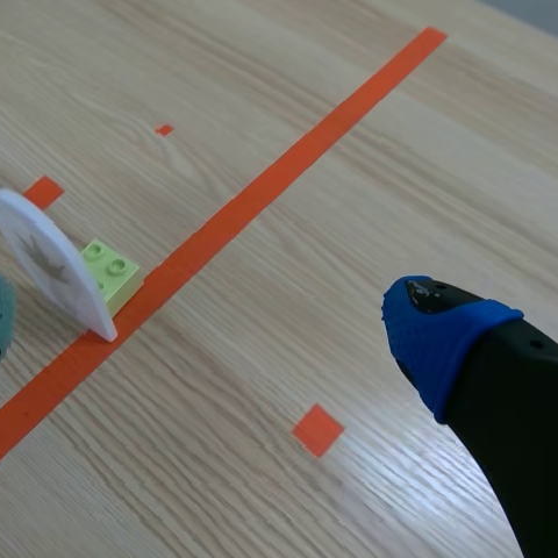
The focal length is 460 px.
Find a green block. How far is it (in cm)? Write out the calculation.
Location: (120, 278)
Edge pixels: (101, 243), (128, 298)
Size in the image = √((128 - 101)² + (298 - 243)²) = 61 px
Real size ≈ 3.5 cm
Distance = focal length · real size / size in the image = 460 · 3.5 / 61 = 26.4 cm
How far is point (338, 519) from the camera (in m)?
0.206
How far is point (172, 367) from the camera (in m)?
0.236
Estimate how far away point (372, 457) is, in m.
0.219
